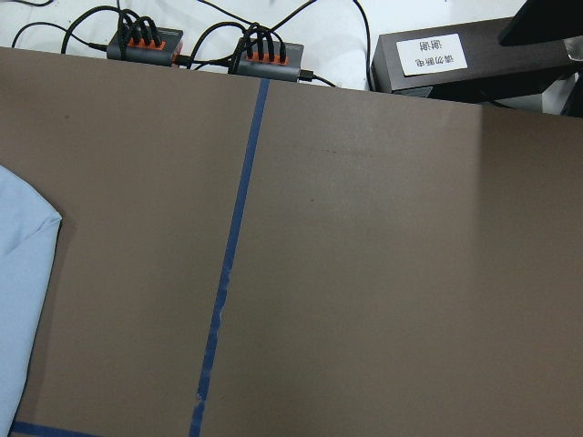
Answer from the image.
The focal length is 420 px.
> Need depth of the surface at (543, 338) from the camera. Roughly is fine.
41 cm.
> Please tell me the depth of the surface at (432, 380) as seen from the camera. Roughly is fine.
41 cm.
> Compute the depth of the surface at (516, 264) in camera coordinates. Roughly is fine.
43 cm.
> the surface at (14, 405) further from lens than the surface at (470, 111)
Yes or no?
No.
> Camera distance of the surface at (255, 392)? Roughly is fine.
41 cm.
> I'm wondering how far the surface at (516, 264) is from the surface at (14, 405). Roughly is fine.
52 cm.
